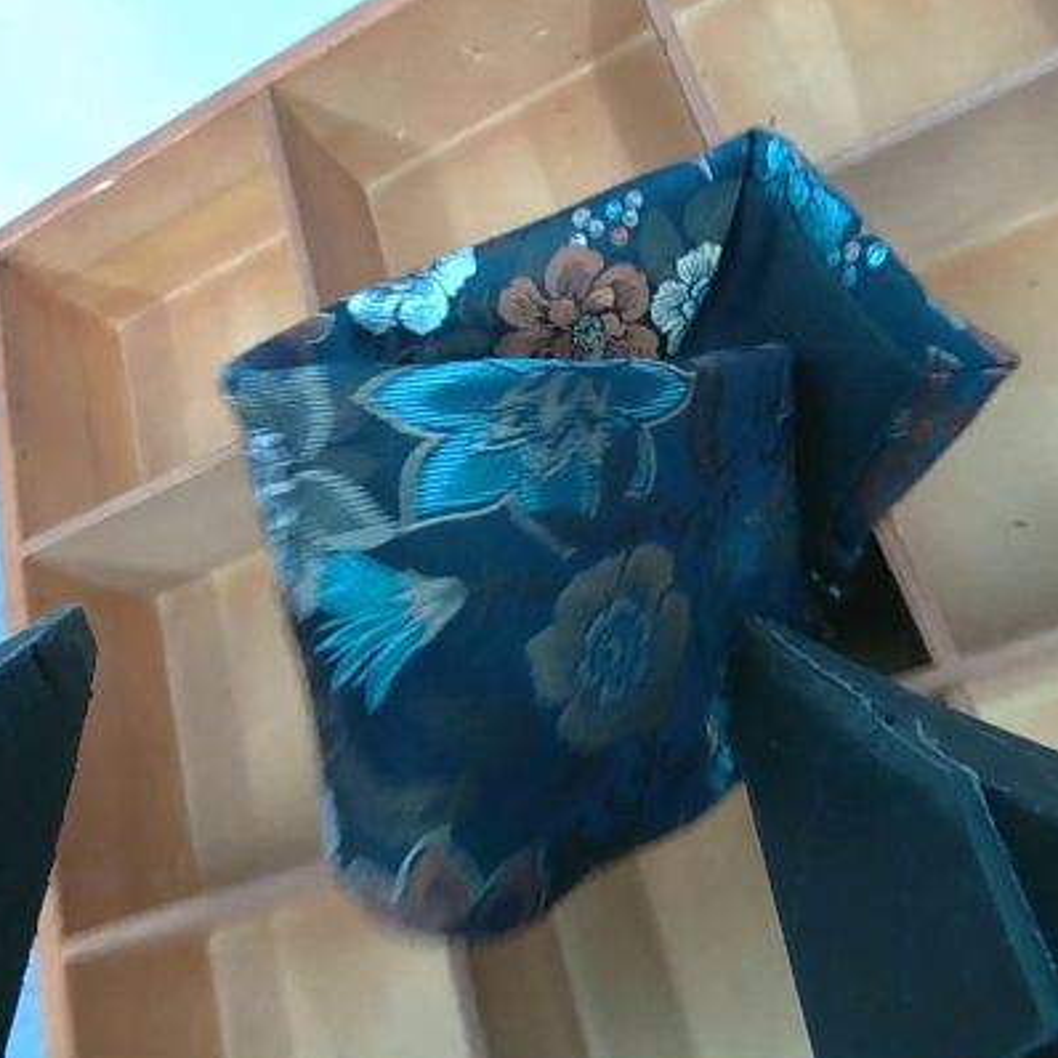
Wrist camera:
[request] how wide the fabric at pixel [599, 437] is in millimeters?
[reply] around 98 millimetres
